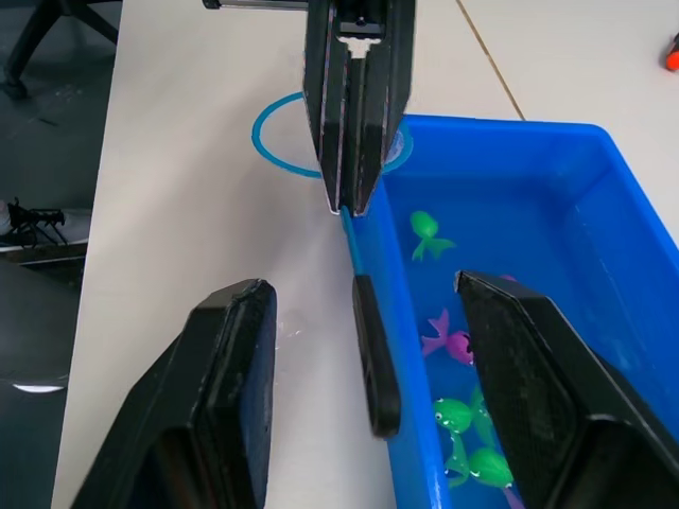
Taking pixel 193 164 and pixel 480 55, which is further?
pixel 480 55

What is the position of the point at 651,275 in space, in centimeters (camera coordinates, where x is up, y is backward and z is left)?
(-1.4, -25.8, -19.6)

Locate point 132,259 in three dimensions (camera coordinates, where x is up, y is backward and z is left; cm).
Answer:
(-0.4, -26.7, 13.4)

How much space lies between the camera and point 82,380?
0.743ft

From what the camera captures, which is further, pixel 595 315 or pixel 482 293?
pixel 595 315

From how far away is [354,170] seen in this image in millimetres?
131

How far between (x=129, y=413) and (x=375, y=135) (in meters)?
0.096

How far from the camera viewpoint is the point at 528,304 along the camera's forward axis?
0.236 ft

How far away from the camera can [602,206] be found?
0.956ft

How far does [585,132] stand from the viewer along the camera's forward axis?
0.953 ft

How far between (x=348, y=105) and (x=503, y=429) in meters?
0.096

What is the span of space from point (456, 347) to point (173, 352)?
0.670 ft

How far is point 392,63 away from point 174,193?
8.61 inches

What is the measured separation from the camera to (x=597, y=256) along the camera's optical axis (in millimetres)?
295

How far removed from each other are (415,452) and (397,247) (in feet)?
0.297

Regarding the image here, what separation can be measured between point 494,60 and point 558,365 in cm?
46.1

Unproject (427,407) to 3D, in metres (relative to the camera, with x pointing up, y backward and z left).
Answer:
(-0.067, -0.180, -0.038)

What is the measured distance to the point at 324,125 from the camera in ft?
0.413

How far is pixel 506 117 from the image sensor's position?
1.298ft

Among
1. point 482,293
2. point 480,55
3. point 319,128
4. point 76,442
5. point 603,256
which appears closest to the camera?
point 482,293

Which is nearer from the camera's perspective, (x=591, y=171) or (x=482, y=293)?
(x=482, y=293)

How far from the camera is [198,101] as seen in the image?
0.343 meters

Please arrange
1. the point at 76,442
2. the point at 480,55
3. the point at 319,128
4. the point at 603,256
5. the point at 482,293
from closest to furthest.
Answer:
1. the point at 482,293
2. the point at 319,128
3. the point at 76,442
4. the point at 603,256
5. the point at 480,55
